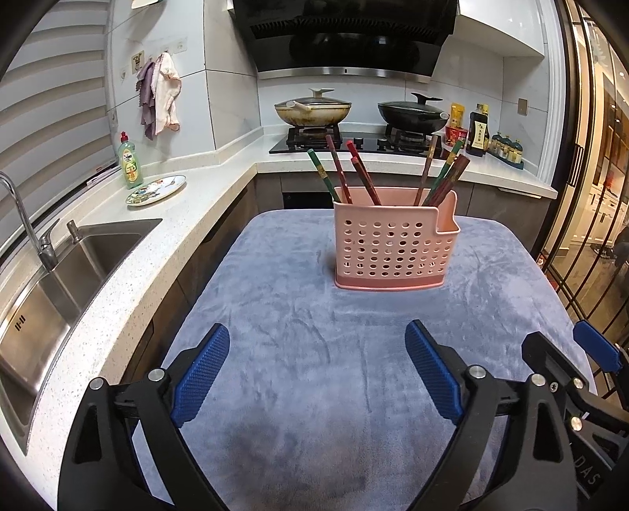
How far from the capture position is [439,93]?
0.966m

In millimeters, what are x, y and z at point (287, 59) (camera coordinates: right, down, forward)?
(-135, -934, 872)

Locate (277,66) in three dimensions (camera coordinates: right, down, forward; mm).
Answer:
(-184, -925, 909)

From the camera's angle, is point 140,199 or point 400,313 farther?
point 140,199

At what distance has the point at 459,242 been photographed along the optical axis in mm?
448

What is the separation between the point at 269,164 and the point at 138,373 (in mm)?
686

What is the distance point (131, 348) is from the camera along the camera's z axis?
23.7 centimetres

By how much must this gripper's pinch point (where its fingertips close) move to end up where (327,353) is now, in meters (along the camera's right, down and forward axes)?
(0.015, 0.088, 0.152)

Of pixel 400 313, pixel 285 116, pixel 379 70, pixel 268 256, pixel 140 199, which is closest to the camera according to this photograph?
pixel 400 313

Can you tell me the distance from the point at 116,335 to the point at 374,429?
1.064 feet

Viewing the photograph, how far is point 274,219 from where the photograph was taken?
561mm

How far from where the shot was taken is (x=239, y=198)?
63.3 centimetres

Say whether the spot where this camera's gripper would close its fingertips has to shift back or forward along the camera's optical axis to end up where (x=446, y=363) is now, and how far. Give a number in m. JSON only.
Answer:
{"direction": "back", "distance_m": 0.058}

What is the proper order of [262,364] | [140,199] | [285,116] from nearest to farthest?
1. [262,364]
2. [140,199]
3. [285,116]

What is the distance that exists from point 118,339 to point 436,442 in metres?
0.389

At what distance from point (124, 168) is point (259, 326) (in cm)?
80.2

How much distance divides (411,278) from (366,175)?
0.180 meters

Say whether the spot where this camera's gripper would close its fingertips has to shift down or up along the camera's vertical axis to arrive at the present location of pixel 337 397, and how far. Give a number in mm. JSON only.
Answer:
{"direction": "down", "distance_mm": 123}

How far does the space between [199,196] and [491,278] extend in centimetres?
65.8

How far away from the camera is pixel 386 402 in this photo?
8.80 inches

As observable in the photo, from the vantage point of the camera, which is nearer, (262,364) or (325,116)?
(262,364)

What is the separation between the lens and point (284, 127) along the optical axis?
3.868ft

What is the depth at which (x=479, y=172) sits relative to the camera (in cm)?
68.3

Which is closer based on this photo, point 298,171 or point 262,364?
point 262,364

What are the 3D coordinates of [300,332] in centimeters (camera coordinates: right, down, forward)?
(-2.0, 10.3, 31.0)

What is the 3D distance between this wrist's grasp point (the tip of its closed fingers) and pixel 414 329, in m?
0.055

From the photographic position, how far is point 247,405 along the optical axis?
22.8 cm
